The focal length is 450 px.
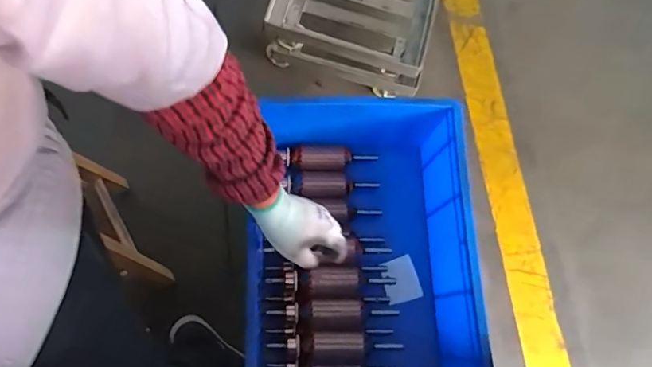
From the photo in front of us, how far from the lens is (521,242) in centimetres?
119.5

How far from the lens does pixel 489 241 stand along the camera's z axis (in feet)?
3.961

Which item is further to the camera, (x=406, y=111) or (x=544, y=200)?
(x=544, y=200)

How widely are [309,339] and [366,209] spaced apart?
0.270 metres

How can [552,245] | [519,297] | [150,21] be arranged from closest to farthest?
[150,21], [519,297], [552,245]

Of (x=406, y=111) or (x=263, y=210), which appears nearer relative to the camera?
(x=263, y=210)

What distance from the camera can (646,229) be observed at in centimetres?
125.2

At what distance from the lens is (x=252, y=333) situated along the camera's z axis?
65.6 cm

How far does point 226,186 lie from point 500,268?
2.895 feet

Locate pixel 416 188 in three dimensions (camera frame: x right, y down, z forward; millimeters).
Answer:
(174, 11, 904)

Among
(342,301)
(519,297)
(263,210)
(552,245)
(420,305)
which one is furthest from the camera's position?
(552,245)

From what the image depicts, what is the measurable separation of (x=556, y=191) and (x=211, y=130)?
1161 mm

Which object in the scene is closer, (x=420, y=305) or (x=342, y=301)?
(x=342, y=301)

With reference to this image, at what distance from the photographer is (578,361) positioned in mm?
1136

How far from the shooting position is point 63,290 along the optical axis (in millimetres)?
407

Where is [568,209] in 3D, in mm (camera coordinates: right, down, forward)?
(650, 74, 1295)

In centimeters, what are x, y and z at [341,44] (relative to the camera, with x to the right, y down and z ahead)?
(3.3, -31.9, 106.7)

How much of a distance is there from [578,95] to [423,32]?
19.58 inches

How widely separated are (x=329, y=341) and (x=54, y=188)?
47.5 cm

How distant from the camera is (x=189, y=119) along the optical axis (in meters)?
0.391

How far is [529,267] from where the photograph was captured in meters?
1.175

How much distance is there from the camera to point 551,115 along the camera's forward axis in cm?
134.7

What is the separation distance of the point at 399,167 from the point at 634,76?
33.32 inches
